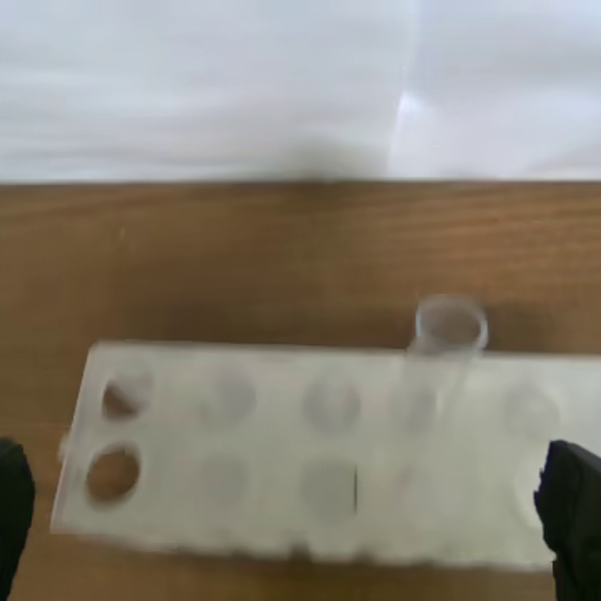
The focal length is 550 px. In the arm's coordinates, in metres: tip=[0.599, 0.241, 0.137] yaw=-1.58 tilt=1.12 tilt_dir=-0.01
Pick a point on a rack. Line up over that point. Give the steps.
Rack: at (251, 476)
Spot straight below the gripper: (302, 517)
Gap right in the picture ≈ -0.014 m
Gap up in the picture ≈ 0.011 m
Picture right, in the arm's axes = (cos(yaw), sin(yaw)) = (cos(-1.58), sin(-1.58)) = (-0.009, -1.000)
Picture up, in the arm's axes = (-sin(yaw), cos(yaw)) = (1.000, -0.009)
Move = gap right · picture right + gap up · picture up = -0.014 · (-0.009, -1.000) + 0.011 · (1.000, -0.009) = (0.011, 0.014) m
Target = tip + move = (0.599, 0.241) + (0.011, 0.014) = (0.610, 0.255) m
Distance to move = √(0.011² + 0.014²) = 0.018 m
Already lined up (within 0.02 m)? 0.018 < 0.02, so yes
